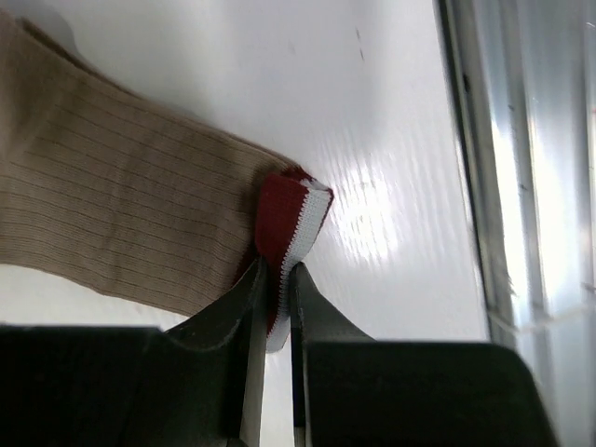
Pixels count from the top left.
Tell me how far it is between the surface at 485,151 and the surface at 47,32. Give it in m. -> Straight line: 0.183 metres.
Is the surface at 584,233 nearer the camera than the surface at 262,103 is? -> no
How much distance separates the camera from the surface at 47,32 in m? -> Maybe 0.131 metres.
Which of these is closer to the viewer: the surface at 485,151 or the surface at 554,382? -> The surface at 485,151 is nearer the lens.
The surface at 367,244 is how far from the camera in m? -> 0.168 metres.
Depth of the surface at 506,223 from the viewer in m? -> 0.172 metres from the camera.
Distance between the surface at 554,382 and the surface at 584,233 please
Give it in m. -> Best guess: 0.086 metres.
